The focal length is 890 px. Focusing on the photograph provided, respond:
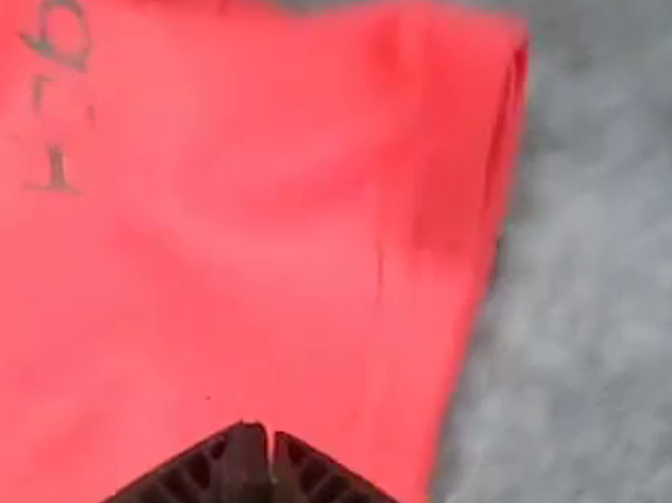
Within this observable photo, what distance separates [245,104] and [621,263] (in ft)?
0.306

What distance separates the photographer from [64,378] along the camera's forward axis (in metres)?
0.205

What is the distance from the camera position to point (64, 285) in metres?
0.199

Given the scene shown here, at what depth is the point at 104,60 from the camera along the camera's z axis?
0.183 m

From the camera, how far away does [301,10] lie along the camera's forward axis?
0.631 ft

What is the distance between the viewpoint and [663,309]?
211 mm

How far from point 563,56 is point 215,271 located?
0.288ft

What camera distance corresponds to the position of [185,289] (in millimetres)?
199

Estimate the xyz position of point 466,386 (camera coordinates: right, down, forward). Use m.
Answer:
(0.032, 0.033, 0.217)

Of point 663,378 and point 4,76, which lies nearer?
point 4,76

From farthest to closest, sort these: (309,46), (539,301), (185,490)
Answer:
(539,301)
(309,46)
(185,490)

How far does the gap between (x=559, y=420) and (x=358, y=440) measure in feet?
0.172

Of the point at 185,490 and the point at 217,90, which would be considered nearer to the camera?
the point at 185,490

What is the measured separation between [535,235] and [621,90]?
0.036m

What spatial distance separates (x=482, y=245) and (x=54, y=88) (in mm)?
94

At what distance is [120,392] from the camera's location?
0.205 m

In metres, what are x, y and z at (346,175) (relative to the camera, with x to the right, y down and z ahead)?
(0.002, -0.016, 0.188)

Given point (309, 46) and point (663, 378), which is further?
point (663, 378)

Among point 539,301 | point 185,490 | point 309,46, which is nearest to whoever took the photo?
point 185,490

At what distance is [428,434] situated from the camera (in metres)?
0.202

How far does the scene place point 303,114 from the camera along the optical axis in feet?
0.606

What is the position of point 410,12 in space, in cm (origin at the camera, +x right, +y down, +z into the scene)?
(1.5, -4.8, 18.4)
